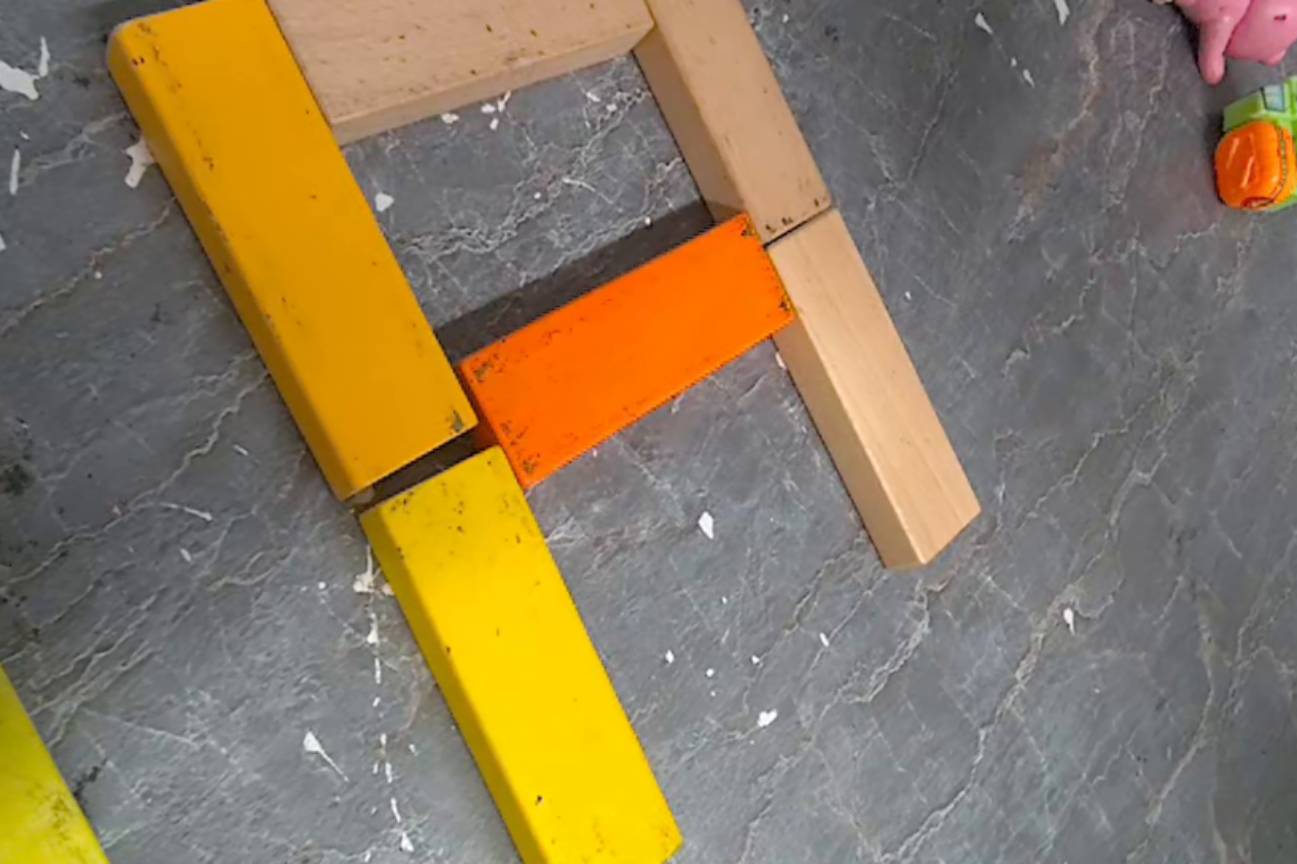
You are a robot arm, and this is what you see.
Hey, how wide's the orange crossbar seen at column 629, row 342?
2.9 centimetres
i need the depth for the orange crossbar seen at column 629, row 342
24.4 centimetres
